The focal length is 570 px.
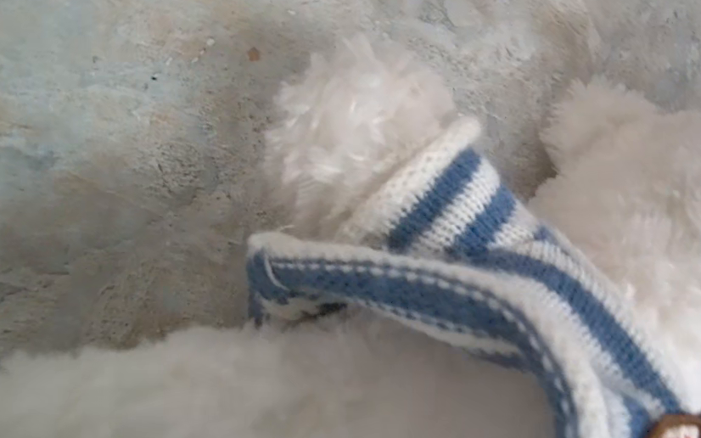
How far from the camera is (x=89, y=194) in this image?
16.5cm

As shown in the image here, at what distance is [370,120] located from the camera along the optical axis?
0.142m

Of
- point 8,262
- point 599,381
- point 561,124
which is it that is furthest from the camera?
point 561,124

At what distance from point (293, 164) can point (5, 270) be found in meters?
0.073

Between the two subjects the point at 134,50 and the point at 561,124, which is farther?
the point at 561,124

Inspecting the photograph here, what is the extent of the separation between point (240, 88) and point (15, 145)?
5.7cm

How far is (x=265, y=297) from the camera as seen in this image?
0.471 ft

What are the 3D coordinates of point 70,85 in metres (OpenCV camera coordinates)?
(-0.069, -0.031, 0.168)

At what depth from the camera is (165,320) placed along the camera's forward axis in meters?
0.167

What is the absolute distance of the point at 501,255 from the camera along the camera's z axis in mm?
127

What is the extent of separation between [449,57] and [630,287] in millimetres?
105

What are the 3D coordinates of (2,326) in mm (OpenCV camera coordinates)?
(-81, 25, 155)

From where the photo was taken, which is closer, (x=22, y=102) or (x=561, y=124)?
(x=22, y=102)

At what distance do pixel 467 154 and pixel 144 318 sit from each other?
0.313ft

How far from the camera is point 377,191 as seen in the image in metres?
0.135

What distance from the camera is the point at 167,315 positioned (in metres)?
0.167

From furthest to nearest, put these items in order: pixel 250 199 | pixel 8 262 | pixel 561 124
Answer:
1. pixel 561 124
2. pixel 250 199
3. pixel 8 262

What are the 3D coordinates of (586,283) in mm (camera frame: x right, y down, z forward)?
(52, 14, 118)

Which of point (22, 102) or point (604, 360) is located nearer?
point (604, 360)

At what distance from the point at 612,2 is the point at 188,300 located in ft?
0.702

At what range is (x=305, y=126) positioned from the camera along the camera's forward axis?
0.145 m

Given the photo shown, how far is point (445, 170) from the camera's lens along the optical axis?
134 mm

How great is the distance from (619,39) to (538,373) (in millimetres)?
201
